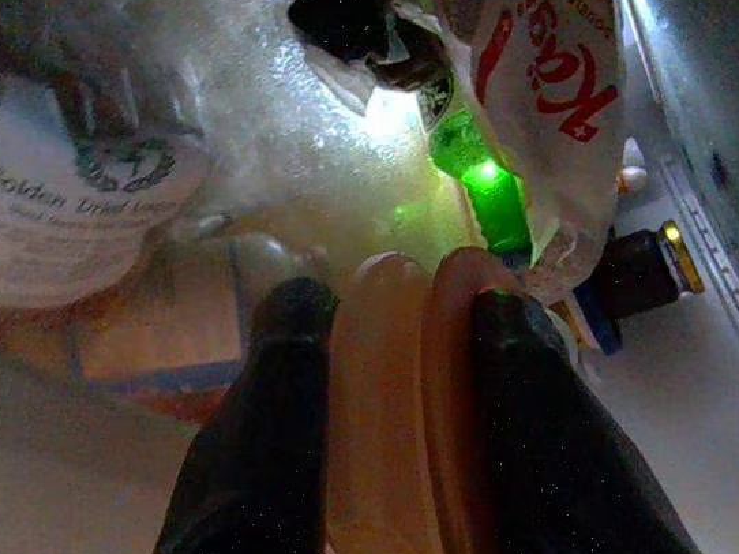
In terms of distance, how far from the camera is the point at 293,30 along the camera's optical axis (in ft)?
0.868

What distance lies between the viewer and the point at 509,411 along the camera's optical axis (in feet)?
0.218

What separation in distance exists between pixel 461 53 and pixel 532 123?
0.227ft

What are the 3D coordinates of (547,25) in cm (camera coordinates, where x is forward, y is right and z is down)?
(28.8, 9.2, -13.0)

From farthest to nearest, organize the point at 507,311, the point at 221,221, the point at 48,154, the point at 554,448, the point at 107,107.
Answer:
the point at 221,221, the point at 107,107, the point at 48,154, the point at 507,311, the point at 554,448

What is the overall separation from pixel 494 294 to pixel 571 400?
25 millimetres

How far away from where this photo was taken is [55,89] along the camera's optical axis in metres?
0.159

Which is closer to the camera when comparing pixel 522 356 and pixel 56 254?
pixel 522 356

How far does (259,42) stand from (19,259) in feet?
0.482

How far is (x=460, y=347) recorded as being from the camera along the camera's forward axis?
0.082 metres

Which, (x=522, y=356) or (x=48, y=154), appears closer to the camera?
(x=522, y=356)

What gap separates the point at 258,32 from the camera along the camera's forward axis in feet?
0.835

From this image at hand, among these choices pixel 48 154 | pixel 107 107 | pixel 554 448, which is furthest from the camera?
pixel 107 107

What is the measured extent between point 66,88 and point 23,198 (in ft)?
0.131

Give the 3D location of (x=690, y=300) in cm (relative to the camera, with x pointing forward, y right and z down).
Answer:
(49.2, 28.3, 2.1)

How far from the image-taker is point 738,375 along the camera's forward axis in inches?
17.45

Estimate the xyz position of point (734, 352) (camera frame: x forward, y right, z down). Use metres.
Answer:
(0.453, 0.296, 0.062)

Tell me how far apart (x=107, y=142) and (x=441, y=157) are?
263 millimetres

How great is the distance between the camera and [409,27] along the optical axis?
0.280 metres

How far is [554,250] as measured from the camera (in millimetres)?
313

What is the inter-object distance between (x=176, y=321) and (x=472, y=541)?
0.233m

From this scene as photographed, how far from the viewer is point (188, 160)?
0.191 meters

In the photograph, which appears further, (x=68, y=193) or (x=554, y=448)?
(x=68, y=193)
